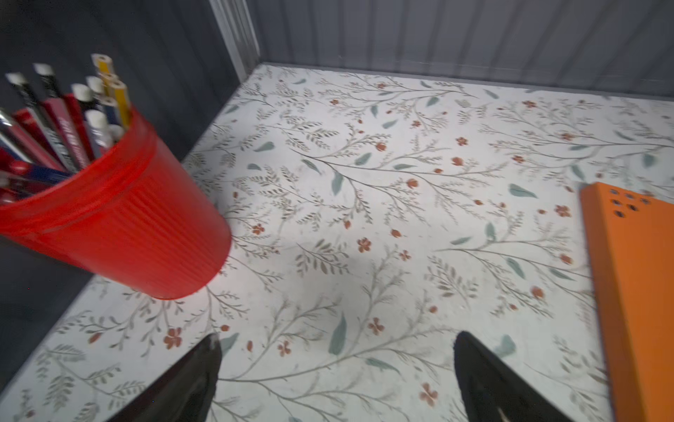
The estimated depth of the surface at (532, 395) from the camera is 0.064 m.
Measured from the camera, the surface at (550, 51) is 0.393 m away.
In this image, the depth of the surface at (605, 288) is roughly 0.217 m.
Checking the surface at (381, 30) against the surface at (93, 237), the one with less depth is the surface at (93, 237).
From the surface at (381, 30) to the surface at (550, 51) it is 0.283 m.
Measured from the camera, the closer of the surface at (556, 142) and the surface at (366, 291) is the surface at (366, 291).
